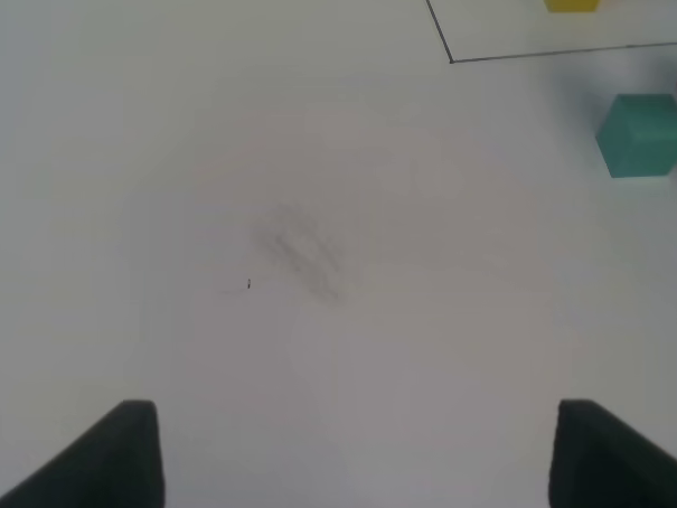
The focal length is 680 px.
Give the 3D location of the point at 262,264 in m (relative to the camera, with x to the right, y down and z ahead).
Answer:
(-0.047, 0.007, 0.416)

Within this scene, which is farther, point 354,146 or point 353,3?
point 353,3

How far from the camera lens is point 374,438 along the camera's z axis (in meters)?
0.358

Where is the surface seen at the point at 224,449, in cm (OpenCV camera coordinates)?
(-5.9, 10.0, 35.0)

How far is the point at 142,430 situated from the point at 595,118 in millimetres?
475

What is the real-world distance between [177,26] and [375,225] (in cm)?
24.1

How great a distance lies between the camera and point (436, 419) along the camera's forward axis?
365 mm

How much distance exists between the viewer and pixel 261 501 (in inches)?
13.25

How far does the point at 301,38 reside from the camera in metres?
0.539

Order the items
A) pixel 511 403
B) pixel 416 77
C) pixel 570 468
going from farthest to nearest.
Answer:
pixel 416 77, pixel 511 403, pixel 570 468

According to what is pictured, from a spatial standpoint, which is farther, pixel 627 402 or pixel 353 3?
pixel 353 3

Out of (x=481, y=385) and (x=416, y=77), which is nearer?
(x=481, y=385)

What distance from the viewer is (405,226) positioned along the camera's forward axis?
43.9cm

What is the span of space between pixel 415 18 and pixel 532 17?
0.323ft

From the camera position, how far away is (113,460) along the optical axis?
3.79 inches

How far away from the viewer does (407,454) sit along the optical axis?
353 millimetres

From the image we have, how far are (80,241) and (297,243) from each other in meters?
0.132

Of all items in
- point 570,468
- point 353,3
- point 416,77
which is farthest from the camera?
point 353,3

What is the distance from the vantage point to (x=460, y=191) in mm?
458

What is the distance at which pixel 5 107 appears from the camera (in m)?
0.478

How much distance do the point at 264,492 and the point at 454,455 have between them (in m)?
0.099

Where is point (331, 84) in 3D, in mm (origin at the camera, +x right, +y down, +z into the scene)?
(-5, -127, 512)

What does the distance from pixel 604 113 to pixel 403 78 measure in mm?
152
